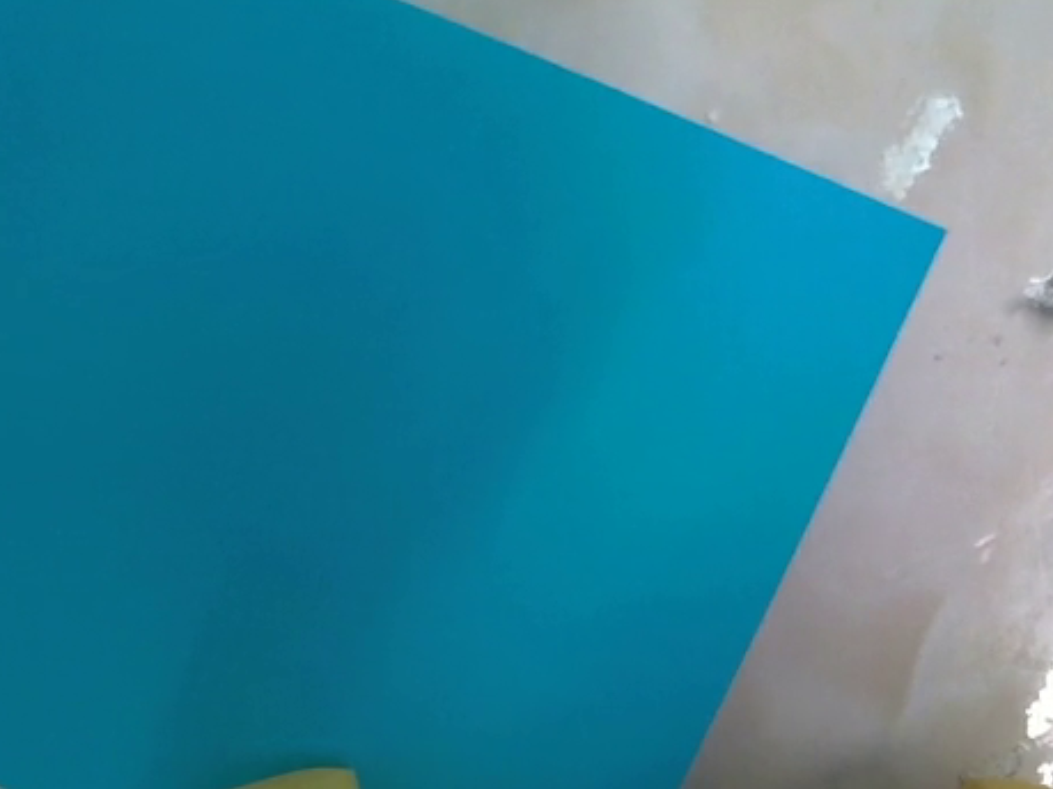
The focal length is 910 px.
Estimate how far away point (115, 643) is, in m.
0.10
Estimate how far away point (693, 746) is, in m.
0.10
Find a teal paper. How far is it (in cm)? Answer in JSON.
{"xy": [400, 388], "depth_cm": 10.4}
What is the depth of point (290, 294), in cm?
10.4
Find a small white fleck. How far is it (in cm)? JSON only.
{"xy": [909, 159], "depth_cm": 10.4}
